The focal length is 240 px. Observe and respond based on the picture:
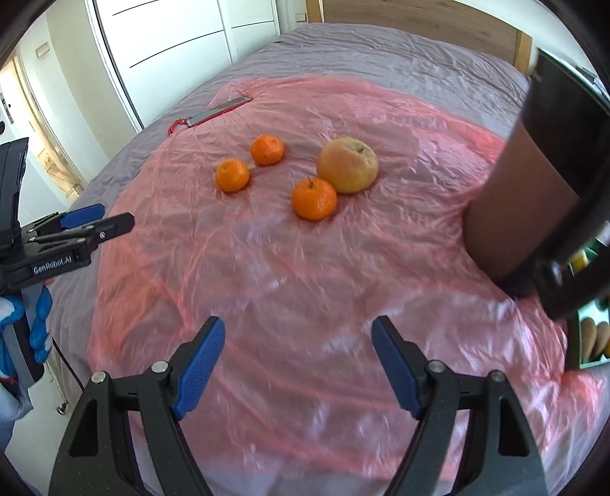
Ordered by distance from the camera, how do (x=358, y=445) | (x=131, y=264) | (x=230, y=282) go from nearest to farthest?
(x=358, y=445) < (x=230, y=282) < (x=131, y=264)

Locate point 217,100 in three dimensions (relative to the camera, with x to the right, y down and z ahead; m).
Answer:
(-0.207, -0.402, 0.483)

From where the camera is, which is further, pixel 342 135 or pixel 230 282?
pixel 342 135

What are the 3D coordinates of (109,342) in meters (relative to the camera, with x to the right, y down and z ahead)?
(-0.204, 0.094, 0.181)

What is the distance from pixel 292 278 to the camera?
206mm

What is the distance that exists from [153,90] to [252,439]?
3.821 ft

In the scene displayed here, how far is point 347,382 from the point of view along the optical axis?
0.15 m

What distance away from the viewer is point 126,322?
194 mm

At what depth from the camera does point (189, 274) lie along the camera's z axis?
216mm

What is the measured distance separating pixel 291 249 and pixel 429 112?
1.242 ft

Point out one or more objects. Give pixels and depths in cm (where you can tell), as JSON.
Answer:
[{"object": "green tray", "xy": [587, 343]}, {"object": "apple", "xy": [348, 165], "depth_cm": 23.6}]

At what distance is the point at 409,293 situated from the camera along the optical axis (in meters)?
0.18

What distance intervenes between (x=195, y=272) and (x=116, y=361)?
133 mm

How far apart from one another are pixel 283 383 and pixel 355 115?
364mm

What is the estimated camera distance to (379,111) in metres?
0.32

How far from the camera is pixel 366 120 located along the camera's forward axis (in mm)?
299

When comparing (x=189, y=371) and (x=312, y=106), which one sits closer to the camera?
(x=189, y=371)

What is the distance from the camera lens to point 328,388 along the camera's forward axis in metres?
0.15
